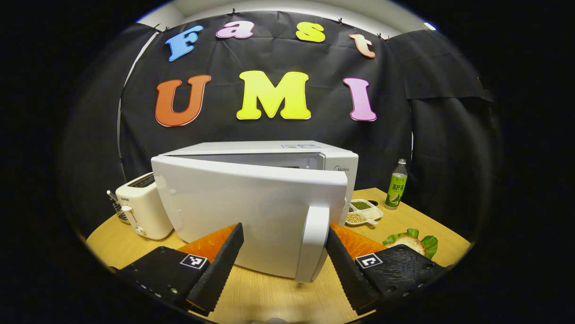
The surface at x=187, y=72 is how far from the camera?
about 49.0 cm
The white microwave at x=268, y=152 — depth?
about 26.4 cm
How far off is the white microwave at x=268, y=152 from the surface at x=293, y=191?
about 14.4 cm
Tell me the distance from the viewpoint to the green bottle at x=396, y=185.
about 40.2 cm
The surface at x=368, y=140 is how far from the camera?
about 69.8 cm
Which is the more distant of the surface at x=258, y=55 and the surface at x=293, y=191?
the surface at x=258, y=55
